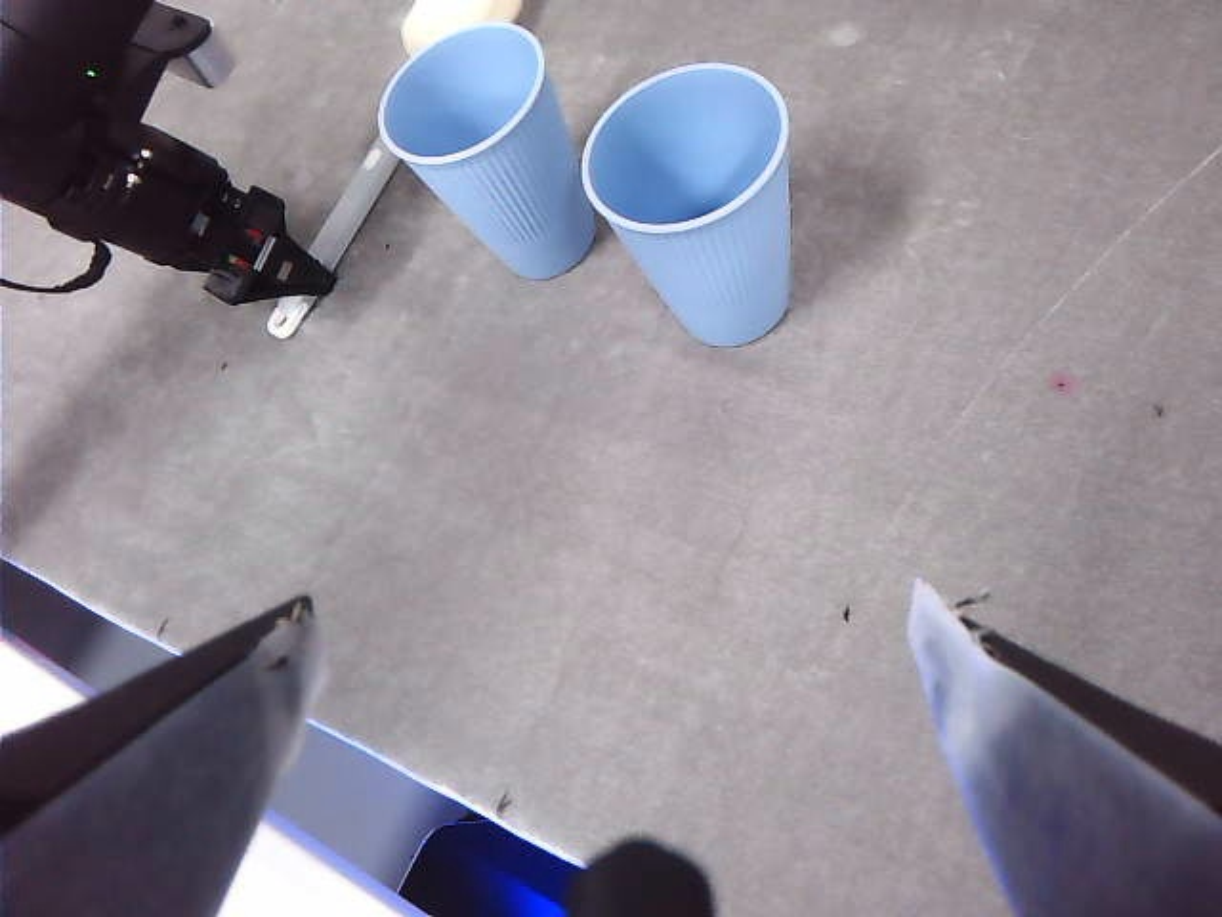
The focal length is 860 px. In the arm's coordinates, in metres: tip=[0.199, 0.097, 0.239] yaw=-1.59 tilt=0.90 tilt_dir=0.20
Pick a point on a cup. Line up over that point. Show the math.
Cup: pixel (468, 113)
Where the gripper would land: (782, 807)
Gap right in the picture ~ -0.123 m
Gap up in the picture ~ 0.321 m
Picture right, in the arm's axes = (cos(yaw), sin(yaw)) = (cos(-1.59), sin(-1.59)) = (-0.019, -1.000)
Picture up, in the arm's axes = (-sin(yaw), cos(yaw)) = (1.000, -0.019)
Move = gap right * picture right + gap up * picture up = -0.123 * (-0.019, -1.000) + 0.321 * (1.000, -0.019) = (0.323, 0.117) m
Target = tip + move = (0.199, 0.097) + (0.323, 0.117) = (0.522, 0.214) m
Distance to move = sqrt(0.323**2 + 0.117**2) = 0.344 m
Lined up already (within 0.02 m)? 0.344 >= 0.02, so no
